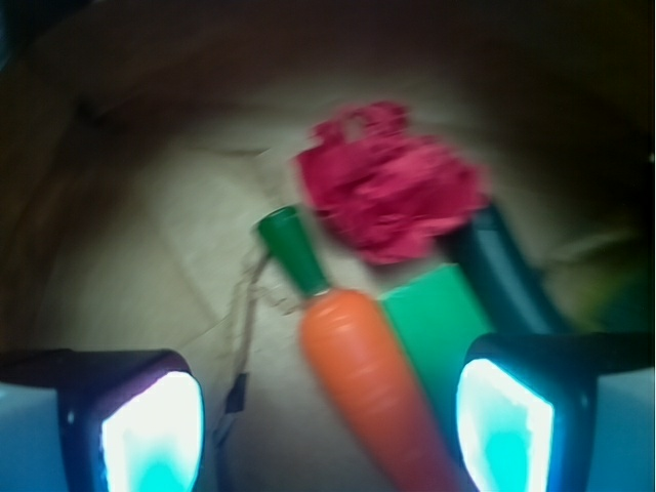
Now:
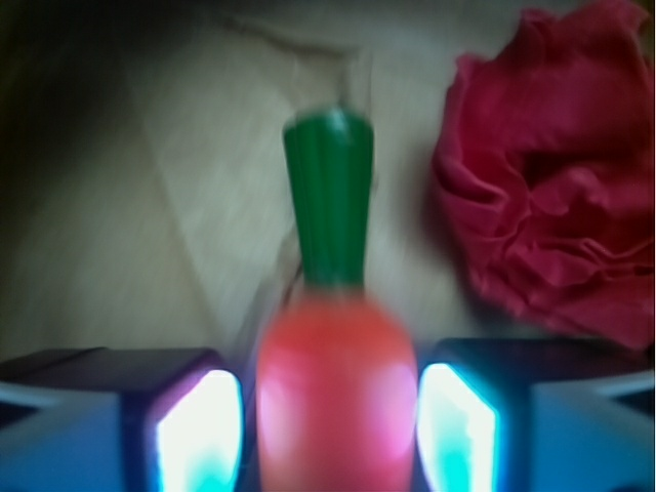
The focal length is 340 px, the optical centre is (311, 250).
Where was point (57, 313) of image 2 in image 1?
[115, 329]
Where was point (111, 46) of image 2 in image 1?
[120, 167]
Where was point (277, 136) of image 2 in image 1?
[229, 203]
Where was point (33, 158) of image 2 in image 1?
[82, 241]
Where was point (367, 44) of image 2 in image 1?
[269, 143]
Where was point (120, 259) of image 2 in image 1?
[150, 289]
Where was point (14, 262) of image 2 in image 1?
[80, 306]
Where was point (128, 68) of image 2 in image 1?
[134, 179]
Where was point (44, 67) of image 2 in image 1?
[77, 185]
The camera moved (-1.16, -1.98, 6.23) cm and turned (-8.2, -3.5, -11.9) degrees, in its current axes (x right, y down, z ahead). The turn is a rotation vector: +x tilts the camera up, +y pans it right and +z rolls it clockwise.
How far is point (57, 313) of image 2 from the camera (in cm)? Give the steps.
Same point in image 1: (115, 329)
Lens distortion: too large to triangulate
Depth ~ 8.2 cm
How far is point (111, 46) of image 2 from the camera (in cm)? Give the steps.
Same point in image 1: (120, 167)
Lens distortion: too large to triangulate
Depth ~ 9.0 cm
